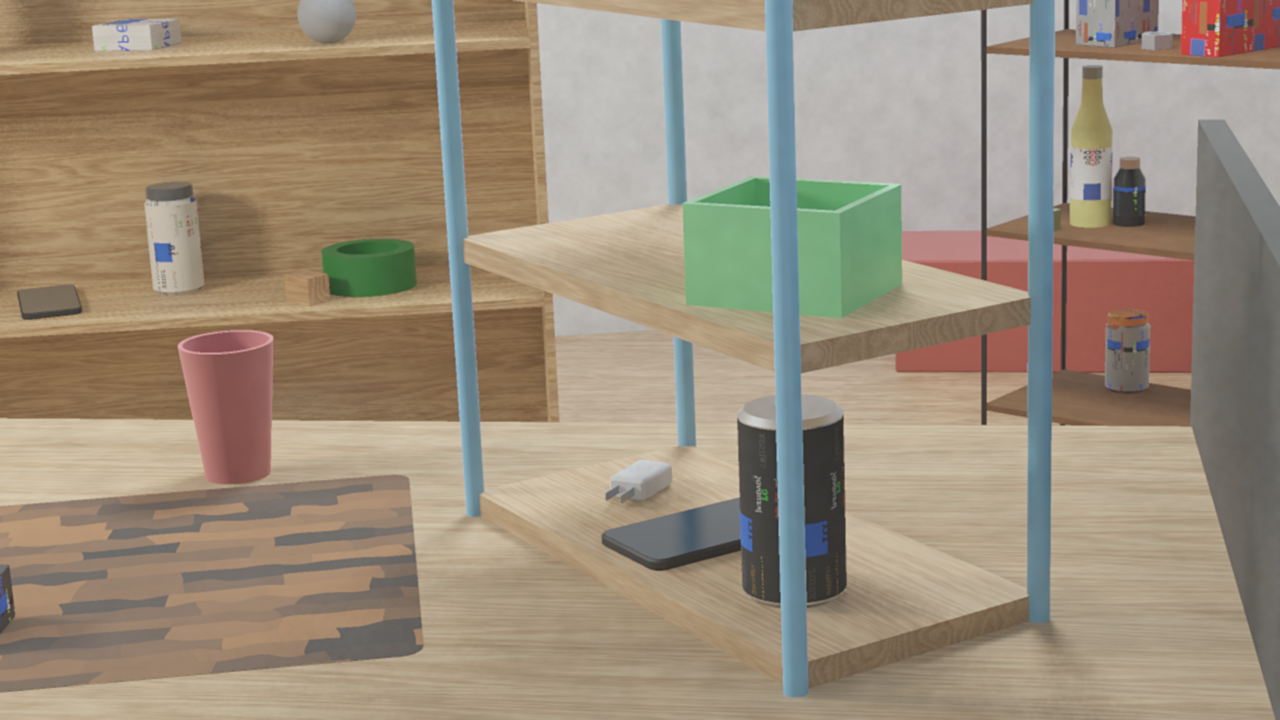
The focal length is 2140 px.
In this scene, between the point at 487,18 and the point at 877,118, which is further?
the point at 877,118

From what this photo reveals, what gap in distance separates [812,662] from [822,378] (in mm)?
3171

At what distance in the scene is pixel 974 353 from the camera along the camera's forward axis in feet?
14.380

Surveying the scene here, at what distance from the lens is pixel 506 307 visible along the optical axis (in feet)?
8.232

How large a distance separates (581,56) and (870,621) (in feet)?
11.469

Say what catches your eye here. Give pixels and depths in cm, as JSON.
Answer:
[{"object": "bin", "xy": [829, 245], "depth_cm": 124.1}, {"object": "charger", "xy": [639, 481], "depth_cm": 153.1}]

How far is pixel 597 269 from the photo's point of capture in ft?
4.607

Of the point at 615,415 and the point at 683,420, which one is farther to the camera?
the point at 615,415

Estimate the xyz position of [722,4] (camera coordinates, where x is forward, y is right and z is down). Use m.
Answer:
(1.187, 0.046, -0.198)

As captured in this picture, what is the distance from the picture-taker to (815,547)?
1.312 m

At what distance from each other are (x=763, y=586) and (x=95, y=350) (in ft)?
5.198

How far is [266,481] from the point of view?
1675 mm

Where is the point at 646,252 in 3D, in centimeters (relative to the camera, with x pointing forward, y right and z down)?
(144.9, 0.4, -7.3)

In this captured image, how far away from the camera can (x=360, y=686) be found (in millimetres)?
1279

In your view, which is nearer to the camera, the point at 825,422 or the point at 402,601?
the point at 825,422

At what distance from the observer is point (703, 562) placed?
1.411m

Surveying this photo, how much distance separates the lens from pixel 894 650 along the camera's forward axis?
1.279 m

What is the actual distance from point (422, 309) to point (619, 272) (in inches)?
44.71
